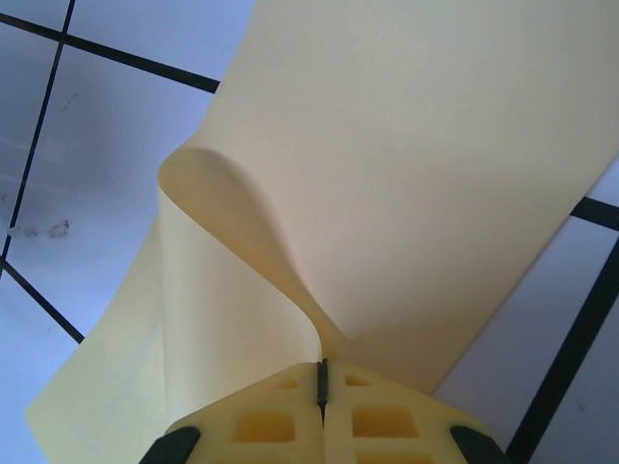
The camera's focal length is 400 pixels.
Figure out the depth difference between the spot at pixel column 157, row 367 and the closer spot at pixel column 571, row 410 -> I'd say 52 millimeters.
Are the camera and the spot at pixel column 141, row 192 separated by more than 210 millimeters? -> nope
Compute the depth of the spot at pixel column 61, row 379 in camera coordinates. -> 151 millimeters.
From this vantage point, how far off is the spot at pixel column 297, row 379? -> The camera is 81 millimeters from the spot at pixel column 297, row 379.
Camera-to-spot at pixel column 468, row 4 range? -> About 84 millimeters from the camera.
